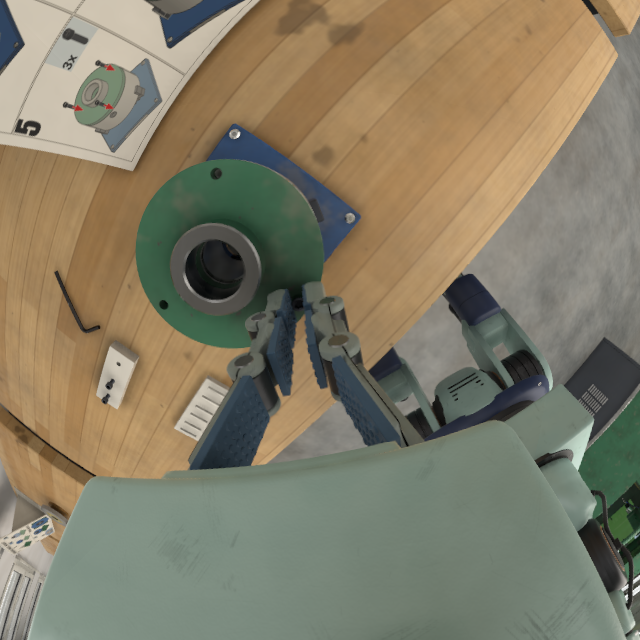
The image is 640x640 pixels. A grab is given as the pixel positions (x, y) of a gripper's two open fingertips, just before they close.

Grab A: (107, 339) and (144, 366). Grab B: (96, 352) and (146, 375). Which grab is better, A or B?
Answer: B

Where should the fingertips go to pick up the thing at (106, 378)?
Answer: [[98, 364], [134, 388]]

